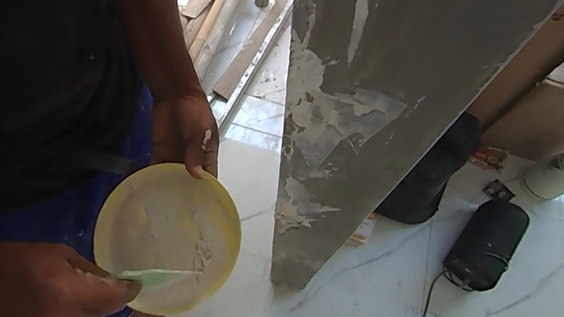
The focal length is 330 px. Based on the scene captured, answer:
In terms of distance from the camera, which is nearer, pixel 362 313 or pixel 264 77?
pixel 362 313

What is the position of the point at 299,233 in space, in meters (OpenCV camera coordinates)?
(0.031, 0.130, 0.575)

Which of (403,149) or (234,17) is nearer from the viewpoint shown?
(403,149)

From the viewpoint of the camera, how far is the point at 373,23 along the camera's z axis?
0.181 m

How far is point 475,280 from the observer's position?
114.5cm

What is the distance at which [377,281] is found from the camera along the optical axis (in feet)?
3.894

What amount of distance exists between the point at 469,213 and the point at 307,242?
0.966 m

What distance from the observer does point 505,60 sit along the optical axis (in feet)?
0.597

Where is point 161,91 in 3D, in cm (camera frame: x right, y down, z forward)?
(-14.8, -8.3, 41.0)

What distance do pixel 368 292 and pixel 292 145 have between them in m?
1.026

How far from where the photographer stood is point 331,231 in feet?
1.671

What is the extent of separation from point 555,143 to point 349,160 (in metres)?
1.276

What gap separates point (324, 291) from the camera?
1.166 meters

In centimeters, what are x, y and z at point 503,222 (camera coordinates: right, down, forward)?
(79.4, 22.9, 119.4)

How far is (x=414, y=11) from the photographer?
167 millimetres

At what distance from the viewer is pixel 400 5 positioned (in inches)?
6.57

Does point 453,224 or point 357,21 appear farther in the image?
point 453,224

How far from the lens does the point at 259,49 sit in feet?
5.054

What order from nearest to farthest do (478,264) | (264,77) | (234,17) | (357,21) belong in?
(357,21) < (478,264) < (264,77) < (234,17)

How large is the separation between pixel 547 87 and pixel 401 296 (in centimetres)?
85.5

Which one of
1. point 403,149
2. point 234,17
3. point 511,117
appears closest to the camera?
point 403,149

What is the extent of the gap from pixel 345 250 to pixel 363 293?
0.157 m

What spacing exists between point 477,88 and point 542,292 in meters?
1.399
